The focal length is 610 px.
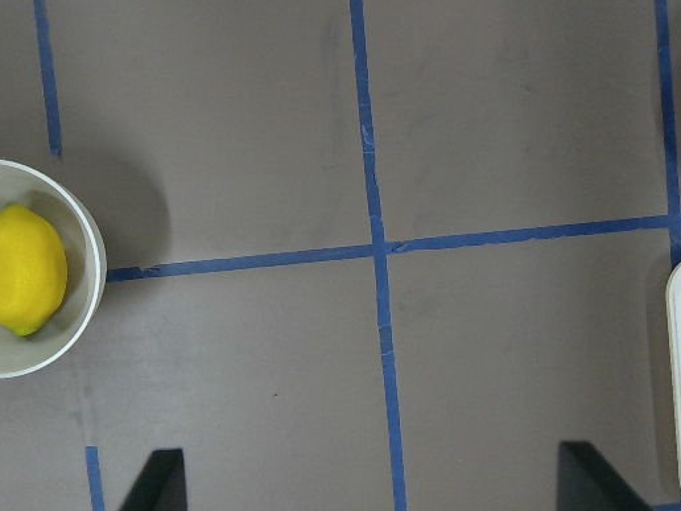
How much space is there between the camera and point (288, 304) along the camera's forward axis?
494 millimetres

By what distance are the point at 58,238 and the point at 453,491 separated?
0.38m

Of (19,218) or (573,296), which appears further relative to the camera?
(573,296)

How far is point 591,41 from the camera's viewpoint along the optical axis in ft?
1.58

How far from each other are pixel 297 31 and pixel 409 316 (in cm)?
24.2

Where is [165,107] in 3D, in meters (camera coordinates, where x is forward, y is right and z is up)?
(0.475, -0.137, 0.116)

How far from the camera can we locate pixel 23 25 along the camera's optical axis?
0.46m

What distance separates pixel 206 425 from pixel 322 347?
0.11 m

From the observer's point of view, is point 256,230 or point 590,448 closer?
point 590,448

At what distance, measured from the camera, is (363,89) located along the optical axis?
47.9 centimetres

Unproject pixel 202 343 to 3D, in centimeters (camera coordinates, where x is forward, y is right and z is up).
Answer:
(49.5, -11.1, -7.1)

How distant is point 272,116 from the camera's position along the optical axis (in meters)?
0.48

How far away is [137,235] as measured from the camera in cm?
48.5

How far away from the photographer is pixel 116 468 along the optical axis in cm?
50.3

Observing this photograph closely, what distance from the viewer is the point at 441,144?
19.14 inches

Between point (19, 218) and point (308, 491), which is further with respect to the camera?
point (308, 491)

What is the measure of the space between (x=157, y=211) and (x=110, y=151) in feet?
0.20

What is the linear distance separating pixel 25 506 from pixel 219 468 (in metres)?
0.16

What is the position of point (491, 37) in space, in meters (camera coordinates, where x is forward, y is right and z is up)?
(0.479, 0.118, 0.170)

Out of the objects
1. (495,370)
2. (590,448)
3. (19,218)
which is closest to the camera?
(590,448)

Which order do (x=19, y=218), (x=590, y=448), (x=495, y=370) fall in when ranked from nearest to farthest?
(x=590, y=448), (x=19, y=218), (x=495, y=370)

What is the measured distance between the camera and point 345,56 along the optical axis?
1.563 ft

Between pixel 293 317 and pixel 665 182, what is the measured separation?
1.038 feet
